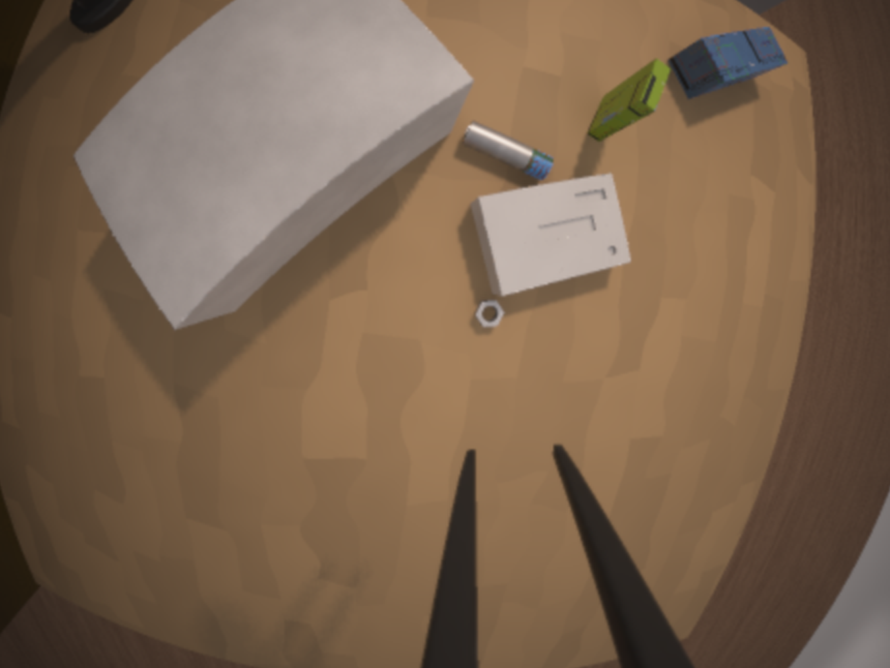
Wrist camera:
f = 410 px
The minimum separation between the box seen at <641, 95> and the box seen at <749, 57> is 4 in.
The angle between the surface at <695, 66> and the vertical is 0°.
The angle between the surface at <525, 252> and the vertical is 90°.
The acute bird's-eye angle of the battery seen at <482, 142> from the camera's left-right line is 21°.
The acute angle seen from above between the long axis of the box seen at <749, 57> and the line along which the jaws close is 25°.
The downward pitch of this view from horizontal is 78°.
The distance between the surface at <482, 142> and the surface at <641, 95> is 5 in.
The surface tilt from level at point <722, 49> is 1°.
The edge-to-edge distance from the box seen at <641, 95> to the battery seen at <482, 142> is 2 in.
